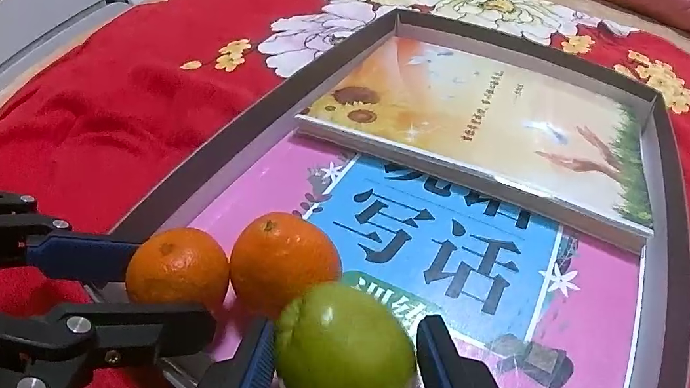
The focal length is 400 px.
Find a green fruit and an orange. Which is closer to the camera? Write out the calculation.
Green fruit: pixel (345, 357), depth ≈ 10.2 cm
Orange: pixel (279, 256), depth ≈ 13.1 cm
Depths: 10.2 < 13.1
Closer to the camera: green fruit
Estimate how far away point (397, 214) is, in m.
0.19
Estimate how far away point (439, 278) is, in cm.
16.4
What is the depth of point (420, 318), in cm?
15.2
